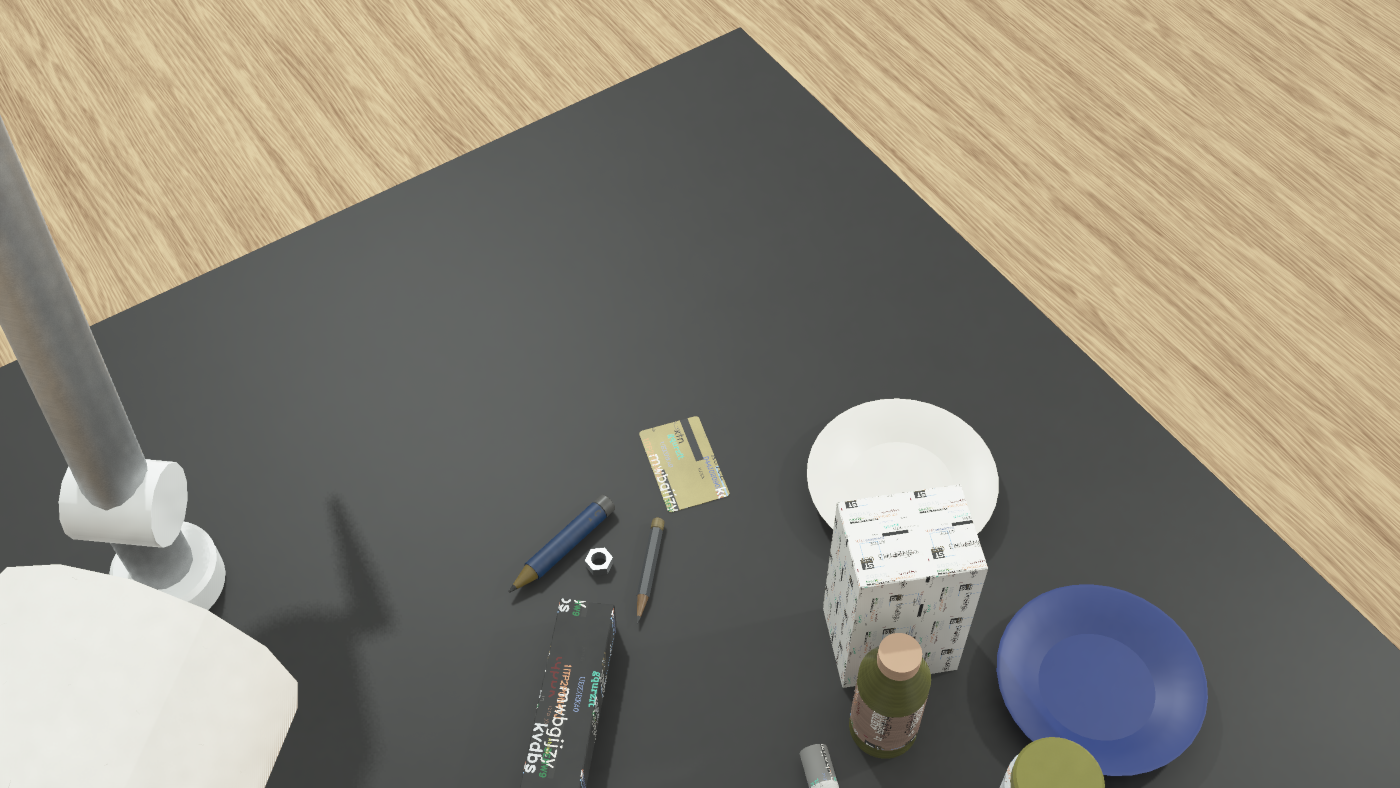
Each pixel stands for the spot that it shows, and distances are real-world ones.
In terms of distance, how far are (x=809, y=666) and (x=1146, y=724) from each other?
0.255 meters

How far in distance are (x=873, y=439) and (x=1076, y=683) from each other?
265 millimetres

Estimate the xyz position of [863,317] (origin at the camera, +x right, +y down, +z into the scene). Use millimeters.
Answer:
(149, -70, 1360)

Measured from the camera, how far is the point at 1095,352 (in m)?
2.415

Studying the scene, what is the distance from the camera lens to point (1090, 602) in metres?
1.170

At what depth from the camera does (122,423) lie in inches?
40.54

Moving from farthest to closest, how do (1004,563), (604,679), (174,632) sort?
(1004,563) → (604,679) → (174,632)

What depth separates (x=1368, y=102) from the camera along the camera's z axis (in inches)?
108.55

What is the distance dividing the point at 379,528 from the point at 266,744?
767mm

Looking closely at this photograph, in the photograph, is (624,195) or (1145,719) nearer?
(1145,719)

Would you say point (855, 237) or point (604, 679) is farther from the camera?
point (855, 237)

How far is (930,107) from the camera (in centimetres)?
275.3

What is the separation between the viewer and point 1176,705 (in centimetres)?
112.3

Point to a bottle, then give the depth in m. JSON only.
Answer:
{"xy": [890, 697], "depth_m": 1.038}

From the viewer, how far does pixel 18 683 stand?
16.98 inches

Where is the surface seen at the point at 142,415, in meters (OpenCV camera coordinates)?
(-0.484, 0.019, 1.298)

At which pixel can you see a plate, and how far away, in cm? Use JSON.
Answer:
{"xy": [900, 457], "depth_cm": 126.5}

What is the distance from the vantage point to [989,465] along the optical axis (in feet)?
4.076
